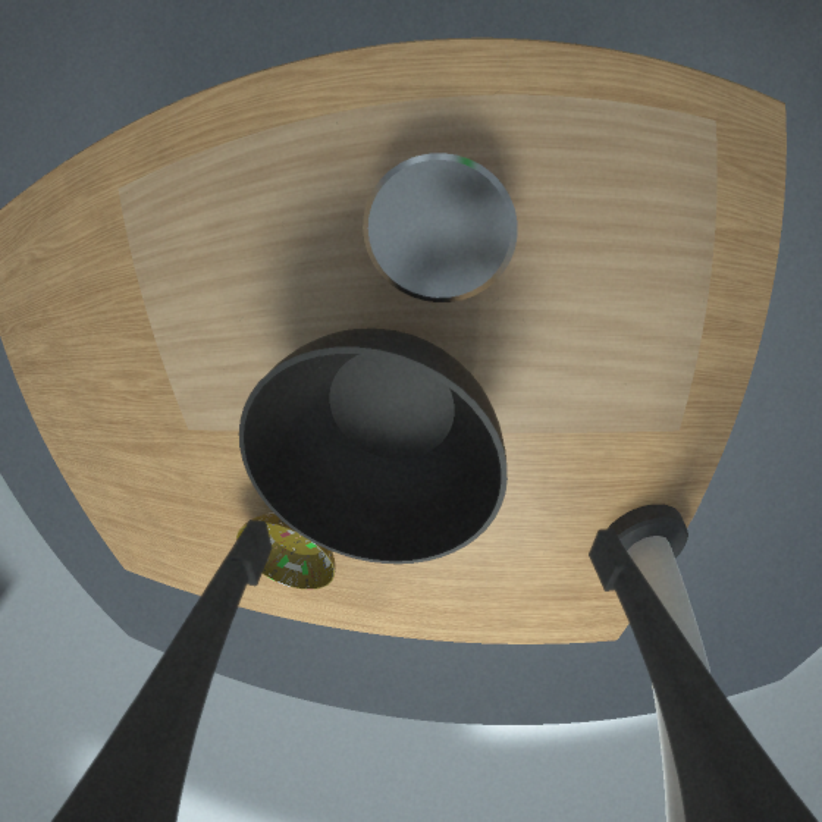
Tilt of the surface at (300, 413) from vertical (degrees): 33
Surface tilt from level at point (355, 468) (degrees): 52
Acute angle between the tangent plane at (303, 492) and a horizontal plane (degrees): 79
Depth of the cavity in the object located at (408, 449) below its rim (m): 0.079
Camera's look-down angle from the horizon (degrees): 57
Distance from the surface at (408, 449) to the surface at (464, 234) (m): 0.172
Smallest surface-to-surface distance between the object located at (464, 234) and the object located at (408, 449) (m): 0.021
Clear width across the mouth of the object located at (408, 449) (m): 0.156
